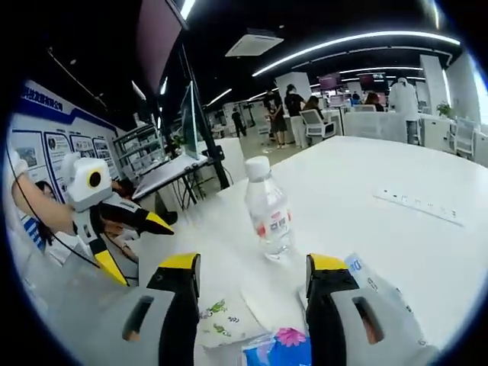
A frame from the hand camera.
If fog creeps into the image from the bottom edge, which of the thin white strip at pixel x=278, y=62 or the white bottle cap at pixel x=258, y=168 is swallowed first?
the white bottle cap
If each object's y is its pixel distance from the top edge of the image, which is nearer zero, the white bottle cap at pixel x=258, y=168 or the thin white strip?
the thin white strip
